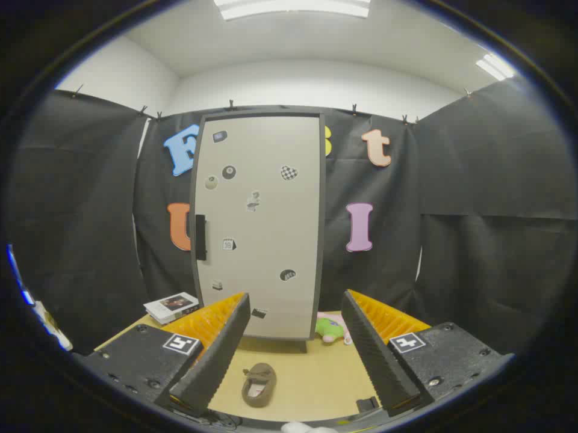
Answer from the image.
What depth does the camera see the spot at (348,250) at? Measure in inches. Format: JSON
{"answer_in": 46.1}
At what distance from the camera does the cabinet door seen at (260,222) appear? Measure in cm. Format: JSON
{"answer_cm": 56.1}
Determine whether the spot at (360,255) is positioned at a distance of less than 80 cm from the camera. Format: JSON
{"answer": false}
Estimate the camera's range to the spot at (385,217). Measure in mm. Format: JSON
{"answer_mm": 1160}
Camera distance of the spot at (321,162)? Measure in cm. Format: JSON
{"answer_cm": 55.2}
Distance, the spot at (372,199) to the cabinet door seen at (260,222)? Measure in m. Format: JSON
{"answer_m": 0.869}
